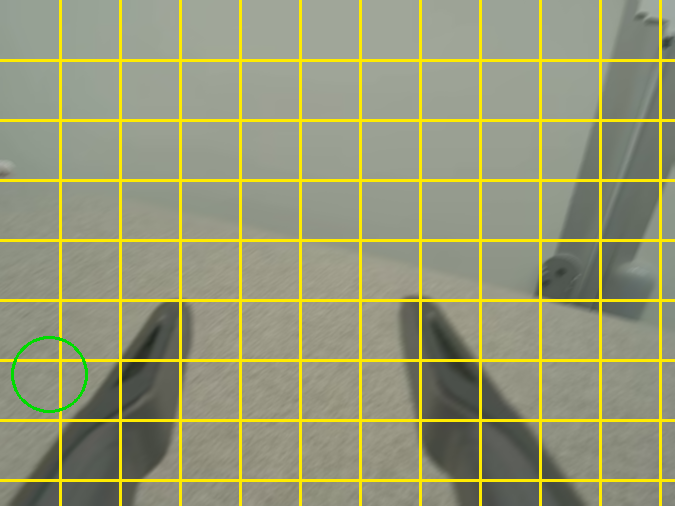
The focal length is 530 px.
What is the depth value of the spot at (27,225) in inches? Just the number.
14.8
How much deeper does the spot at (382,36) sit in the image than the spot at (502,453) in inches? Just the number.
18.4
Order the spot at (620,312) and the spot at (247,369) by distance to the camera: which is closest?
spot at (247,369)
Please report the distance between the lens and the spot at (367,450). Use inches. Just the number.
8.4
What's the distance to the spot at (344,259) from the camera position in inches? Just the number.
14.2
